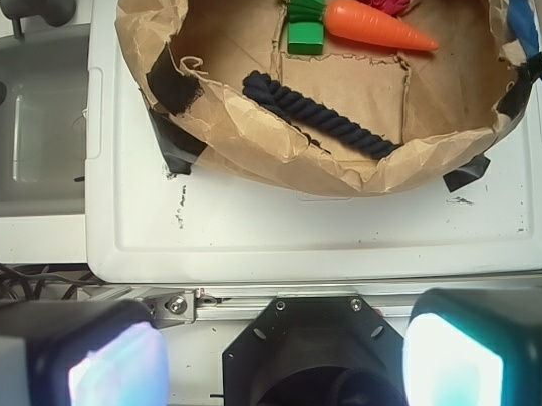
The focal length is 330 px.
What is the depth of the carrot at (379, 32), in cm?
24.8
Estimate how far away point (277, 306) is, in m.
0.26
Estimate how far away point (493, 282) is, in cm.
26.7
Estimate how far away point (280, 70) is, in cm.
27.3
